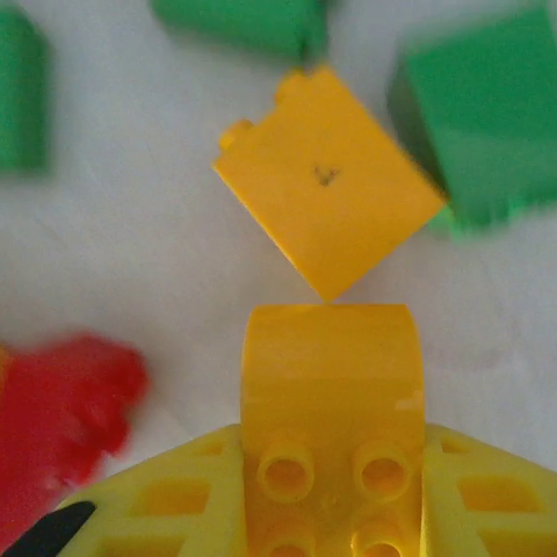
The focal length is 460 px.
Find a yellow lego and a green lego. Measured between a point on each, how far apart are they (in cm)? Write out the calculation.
Yellow lego: at (332, 188), depth ≈ 9.4 cm
Green lego: at (484, 105), depth ≈ 9.2 cm
Difference in the image plane ≈ 3.5 cm
Depth difference = 9.4 − 9.2 = 0.2 cm
Distance = √(difference in the image plane² + depth difference²) = √(3.5² + 0.2²) = 3.5 cm
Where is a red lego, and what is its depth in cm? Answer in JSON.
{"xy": [66, 395], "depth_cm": 9.9}
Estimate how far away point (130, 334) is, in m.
0.13
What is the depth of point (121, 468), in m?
0.13
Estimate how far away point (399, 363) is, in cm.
7.4
